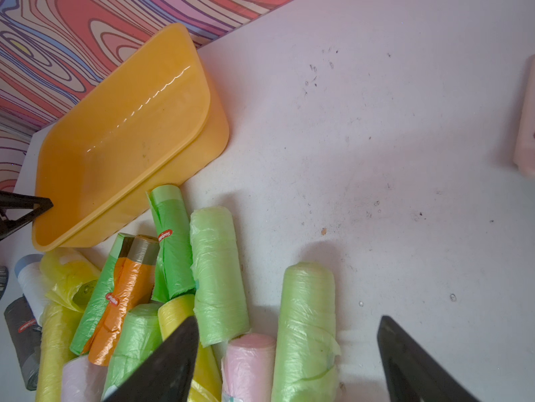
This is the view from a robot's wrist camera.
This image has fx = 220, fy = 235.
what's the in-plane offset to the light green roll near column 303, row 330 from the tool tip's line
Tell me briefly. Move the gripper 0.013m right and 0.095m down.
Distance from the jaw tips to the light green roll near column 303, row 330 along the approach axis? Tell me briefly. I'd say 0.067m.
